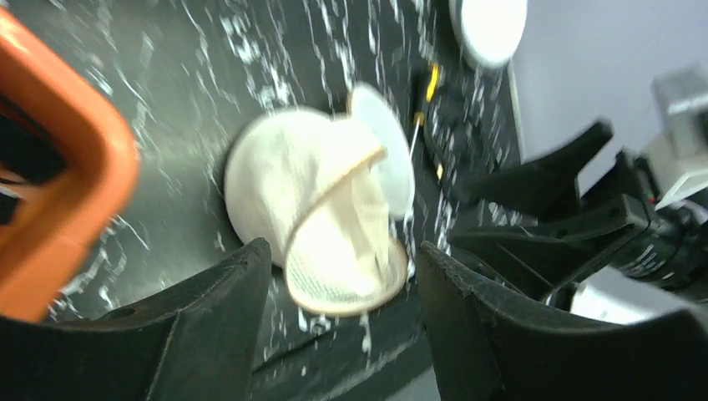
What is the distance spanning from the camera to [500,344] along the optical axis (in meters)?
0.07

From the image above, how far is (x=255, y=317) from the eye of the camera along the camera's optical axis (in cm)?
12.8

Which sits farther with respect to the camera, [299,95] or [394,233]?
[394,233]

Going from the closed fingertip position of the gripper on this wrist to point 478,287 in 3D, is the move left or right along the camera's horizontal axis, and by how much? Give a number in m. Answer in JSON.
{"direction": "right", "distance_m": 0.037}

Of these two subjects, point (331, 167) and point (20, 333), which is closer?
point (20, 333)

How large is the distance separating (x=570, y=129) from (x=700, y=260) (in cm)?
50.4

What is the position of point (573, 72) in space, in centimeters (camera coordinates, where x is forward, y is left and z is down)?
(64.9, -41.2, -24.0)

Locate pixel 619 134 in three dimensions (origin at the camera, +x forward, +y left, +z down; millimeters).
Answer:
(617, -470, -120)

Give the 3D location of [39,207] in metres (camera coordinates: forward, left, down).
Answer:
(0.256, 0.222, 0.003)

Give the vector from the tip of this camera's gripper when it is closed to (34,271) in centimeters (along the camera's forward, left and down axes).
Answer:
(3.6, 16.1, 1.8)

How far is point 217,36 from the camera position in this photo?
13.91 inches

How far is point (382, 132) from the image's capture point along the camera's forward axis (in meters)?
0.47

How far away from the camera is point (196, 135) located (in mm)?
339

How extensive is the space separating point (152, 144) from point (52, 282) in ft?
0.52

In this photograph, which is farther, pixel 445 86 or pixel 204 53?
pixel 445 86

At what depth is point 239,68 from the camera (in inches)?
14.39

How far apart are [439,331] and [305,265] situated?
215mm

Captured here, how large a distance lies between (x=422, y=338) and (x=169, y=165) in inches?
15.67

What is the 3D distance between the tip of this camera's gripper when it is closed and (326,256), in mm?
205

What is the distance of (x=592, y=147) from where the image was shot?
278 mm

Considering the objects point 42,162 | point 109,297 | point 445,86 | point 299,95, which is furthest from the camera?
point 445,86

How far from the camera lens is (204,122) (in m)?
0.34

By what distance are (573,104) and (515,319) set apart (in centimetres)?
73.6

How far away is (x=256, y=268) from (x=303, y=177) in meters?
0.14

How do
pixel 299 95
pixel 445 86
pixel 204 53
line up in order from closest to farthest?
pixel 204 53, pixel 299 95, pixel 445 86

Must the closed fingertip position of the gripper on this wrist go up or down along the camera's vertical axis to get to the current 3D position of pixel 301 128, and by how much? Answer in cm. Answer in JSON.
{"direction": "up", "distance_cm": 7.9}

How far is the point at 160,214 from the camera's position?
0.32 m
